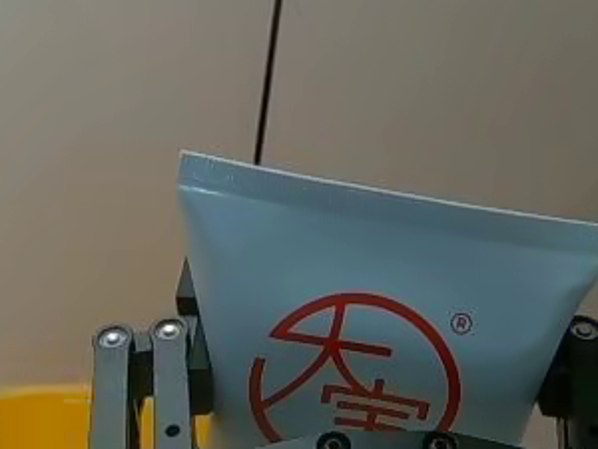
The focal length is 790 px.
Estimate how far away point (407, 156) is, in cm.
44.1
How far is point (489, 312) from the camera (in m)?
0.142
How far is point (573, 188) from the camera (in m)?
0.471
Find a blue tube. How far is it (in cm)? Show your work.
Position in the image: (361, 306)
Edges: (201, 301), (548, 361)
Size in the image = √((548 − 201)² + (361 − 301)²) = 352 px
Real size ≈ 6.5 cm
Depth = focal length × real size ÷ size in the image = 790 × 6.5 ÷ 352 = 14.6 cm
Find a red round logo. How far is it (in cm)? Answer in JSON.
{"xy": [369, 406], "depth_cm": 14.6}
